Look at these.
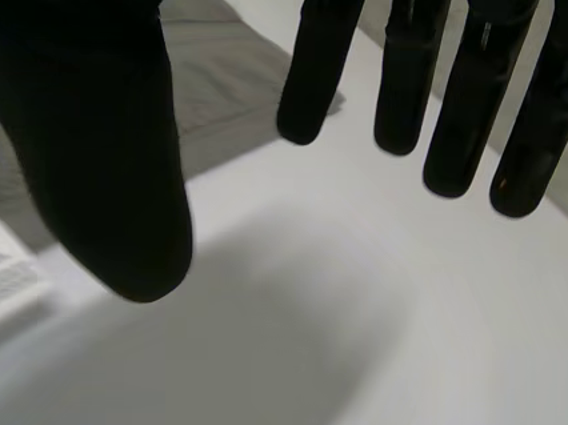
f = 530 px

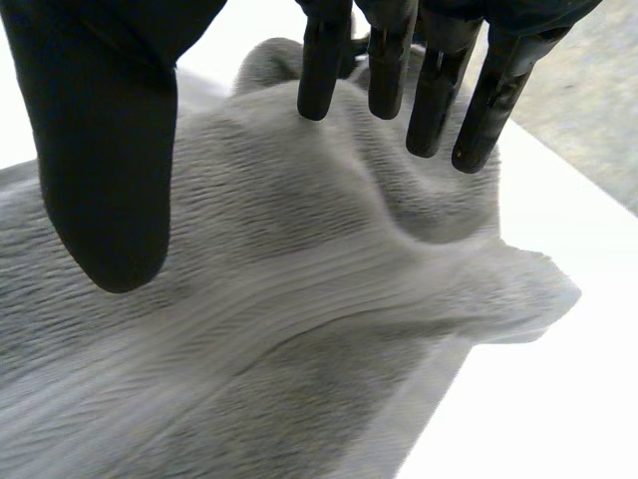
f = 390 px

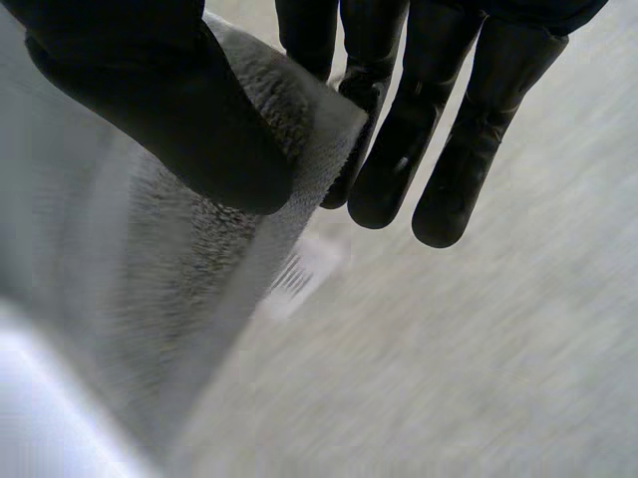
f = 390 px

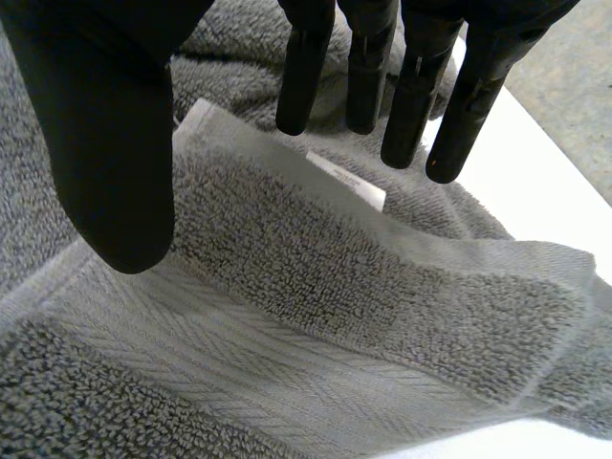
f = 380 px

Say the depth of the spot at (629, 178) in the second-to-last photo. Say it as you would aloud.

Fifty-seven centimetres.

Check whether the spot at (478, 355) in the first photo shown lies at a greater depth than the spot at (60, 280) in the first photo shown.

Yes.

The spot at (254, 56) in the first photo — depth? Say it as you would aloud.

Forty-one centimetres.

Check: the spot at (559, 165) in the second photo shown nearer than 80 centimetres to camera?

Yes.

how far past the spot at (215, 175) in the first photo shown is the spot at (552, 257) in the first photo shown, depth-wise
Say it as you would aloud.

Nineteen centimetres.

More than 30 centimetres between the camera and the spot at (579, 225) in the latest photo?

Yes.

